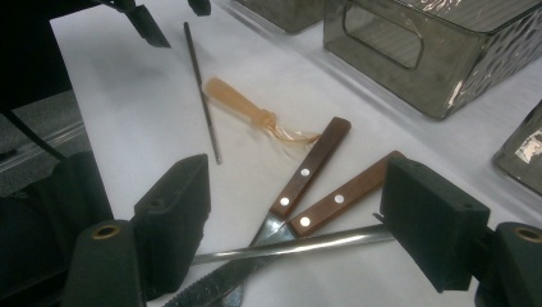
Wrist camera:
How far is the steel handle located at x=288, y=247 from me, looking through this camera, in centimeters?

~16.7cm

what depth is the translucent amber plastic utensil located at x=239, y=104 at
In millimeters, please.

~254mm

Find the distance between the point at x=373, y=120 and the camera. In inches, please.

~9.2in

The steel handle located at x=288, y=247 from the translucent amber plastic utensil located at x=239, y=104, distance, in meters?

~0.139m

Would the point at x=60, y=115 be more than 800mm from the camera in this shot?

Yes

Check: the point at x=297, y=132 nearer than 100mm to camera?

No

